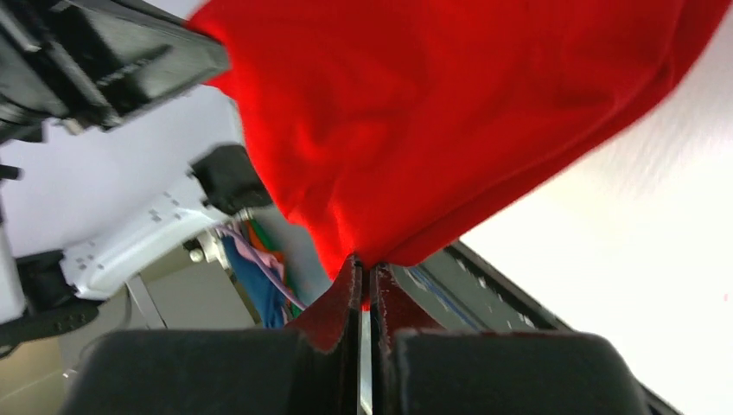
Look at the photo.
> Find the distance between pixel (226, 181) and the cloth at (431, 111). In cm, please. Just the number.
35.5
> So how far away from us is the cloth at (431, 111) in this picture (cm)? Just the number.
17.9
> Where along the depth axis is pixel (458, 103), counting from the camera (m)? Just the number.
0.177
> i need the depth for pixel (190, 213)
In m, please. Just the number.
0.461
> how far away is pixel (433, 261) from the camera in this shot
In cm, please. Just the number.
40.8
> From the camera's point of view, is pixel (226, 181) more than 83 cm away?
No
